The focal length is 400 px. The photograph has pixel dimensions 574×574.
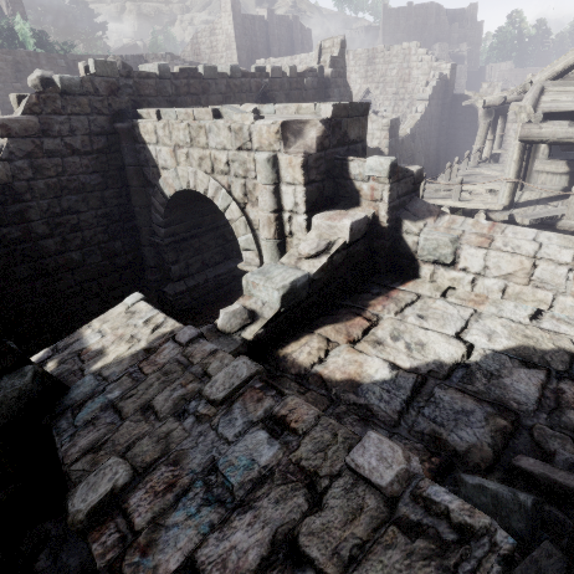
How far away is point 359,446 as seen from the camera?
6.52 ft

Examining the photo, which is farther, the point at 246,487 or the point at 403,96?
the point at 403,96

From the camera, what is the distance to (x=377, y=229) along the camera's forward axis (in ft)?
22.7

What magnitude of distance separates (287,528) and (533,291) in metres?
5.53

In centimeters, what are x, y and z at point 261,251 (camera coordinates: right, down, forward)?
(-48, -72, 788)

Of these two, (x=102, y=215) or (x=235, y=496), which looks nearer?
(x=235, y=496)

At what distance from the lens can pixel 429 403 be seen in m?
4.31

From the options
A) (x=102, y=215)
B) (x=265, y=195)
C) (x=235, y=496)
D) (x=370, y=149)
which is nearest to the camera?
(x=235, y=496)

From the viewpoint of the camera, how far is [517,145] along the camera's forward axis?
9.90m

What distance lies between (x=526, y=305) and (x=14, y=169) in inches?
382

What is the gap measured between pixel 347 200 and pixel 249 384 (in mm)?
5035

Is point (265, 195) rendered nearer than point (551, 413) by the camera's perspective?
No

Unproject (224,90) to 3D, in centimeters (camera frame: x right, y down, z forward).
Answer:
(-183, -585, 1161)

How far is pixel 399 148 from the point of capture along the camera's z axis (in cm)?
2228

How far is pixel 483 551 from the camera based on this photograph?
1469mm

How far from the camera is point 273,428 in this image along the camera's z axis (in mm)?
2388

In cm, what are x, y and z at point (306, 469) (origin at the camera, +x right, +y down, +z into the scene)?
(11, 92, 207)

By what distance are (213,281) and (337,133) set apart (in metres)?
5.95

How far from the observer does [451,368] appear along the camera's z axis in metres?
4.78

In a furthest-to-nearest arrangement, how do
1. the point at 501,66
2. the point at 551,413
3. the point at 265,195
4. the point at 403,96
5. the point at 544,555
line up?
1. the point at 501,66
2. the point at 403,96
3. the point at 265,195
4. the point at 551,413
5. the point at 544,555

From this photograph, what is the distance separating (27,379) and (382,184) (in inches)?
213

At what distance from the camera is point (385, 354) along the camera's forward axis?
5141mm

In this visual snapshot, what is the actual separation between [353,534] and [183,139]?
8010 millimetres
